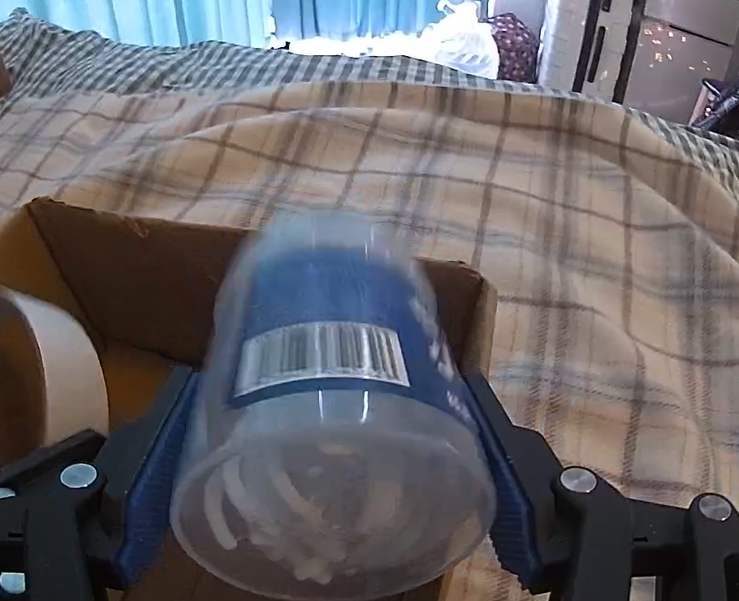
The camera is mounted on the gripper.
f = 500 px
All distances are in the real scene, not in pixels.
the spot at pixel (252,134) ↔ the spot at pixel (458,330) distance: 0.263 metres
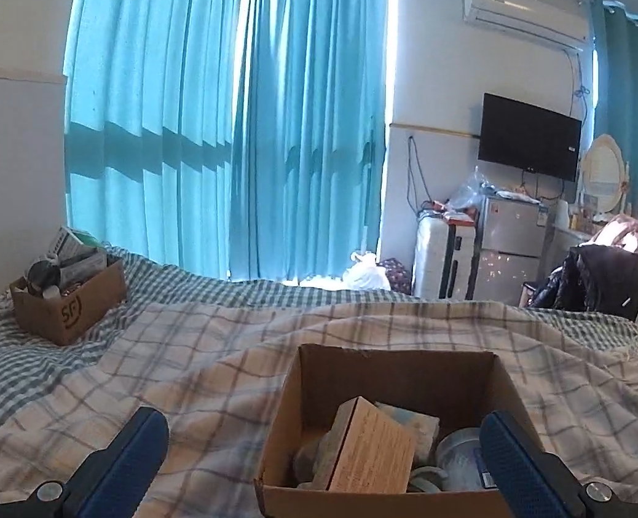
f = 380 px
the spot at pixel (572,429) ↔ the spot at pixel (456,290) distance: 1.714 metres
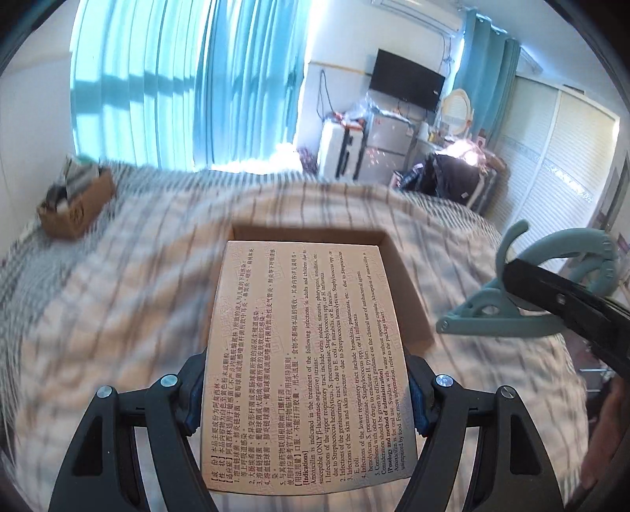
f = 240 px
the spot at pixel (124,232) ↔ the spot at pixel (335,166) distance: 1.747 metres
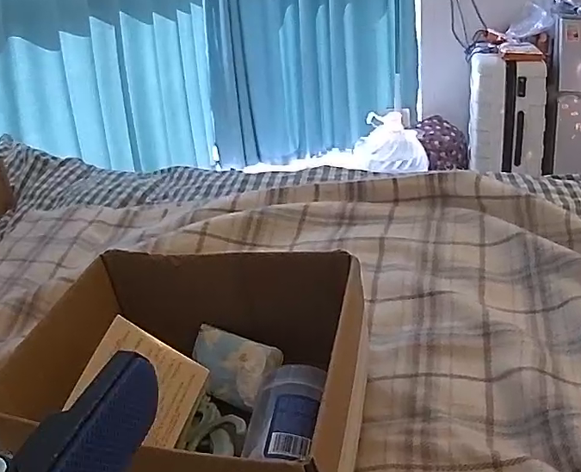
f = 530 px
the spot at pixel (96,124) ↔ the spot at pixel (295,124) distance: 1.213 metres
